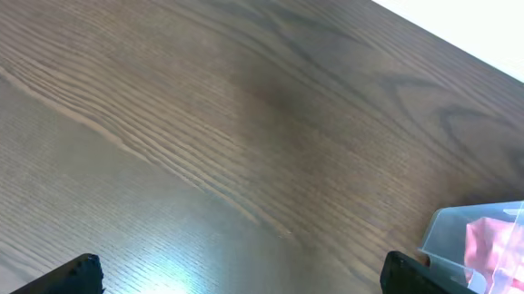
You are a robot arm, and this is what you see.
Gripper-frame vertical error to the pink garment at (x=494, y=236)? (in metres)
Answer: The gripper should go 0.140 metres down.
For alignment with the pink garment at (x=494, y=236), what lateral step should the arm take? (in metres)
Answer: Close to 0.285 metres to the right.
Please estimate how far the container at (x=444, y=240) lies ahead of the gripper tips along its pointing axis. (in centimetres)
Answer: Around 21.9 centimetres forward.
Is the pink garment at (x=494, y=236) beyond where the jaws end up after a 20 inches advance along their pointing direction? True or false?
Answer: False.
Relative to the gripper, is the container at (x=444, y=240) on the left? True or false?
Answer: False.
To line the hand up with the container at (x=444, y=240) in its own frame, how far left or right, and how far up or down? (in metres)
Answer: Go 0.266 metres to the right and 0.177 metres down.
